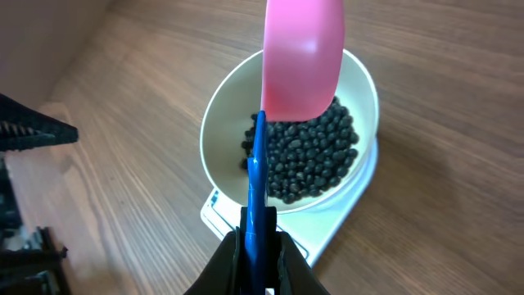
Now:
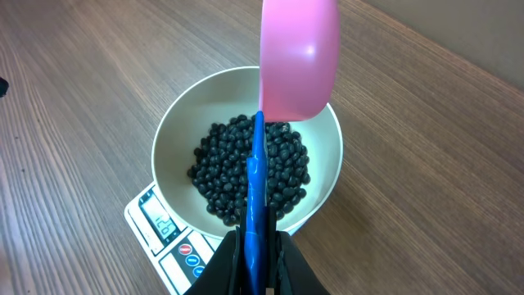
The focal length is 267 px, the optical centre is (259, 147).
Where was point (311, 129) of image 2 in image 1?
[345, 86]
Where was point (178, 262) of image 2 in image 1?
hidden
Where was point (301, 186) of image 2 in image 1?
[351, 146]
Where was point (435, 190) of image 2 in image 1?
[522, 107]
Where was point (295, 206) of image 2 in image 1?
[349, 168]
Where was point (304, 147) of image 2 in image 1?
[345, 108]
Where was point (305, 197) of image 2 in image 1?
[358, 156]
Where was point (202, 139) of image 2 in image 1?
[246, 132]
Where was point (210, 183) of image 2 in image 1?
hidden
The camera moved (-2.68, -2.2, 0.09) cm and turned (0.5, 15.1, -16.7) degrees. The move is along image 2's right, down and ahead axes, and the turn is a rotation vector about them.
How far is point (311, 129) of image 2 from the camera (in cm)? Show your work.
Match in image 1: (345, 86)
Lens distortion: small
Without the rotation = (345, 86) rotated by (-0.5, -15.1, 16.7) degrees = (285, 108)
Disparity in x = 285 - 311 = -26 px
Pixels from centre = 285 - 259 = 26 px
Depth = (focal length * move right - pixels from centre * move ahead) / disparity = (267 * (-2.68) - 26 * 0.09) / (-26) = (-715.56 - 2.34) / (-26) = -717.9 / (-26) = 27.6 cm
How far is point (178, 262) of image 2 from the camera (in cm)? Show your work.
Match in image 1: hidden, so can't triangulate
Depth ~ 27.8 cm
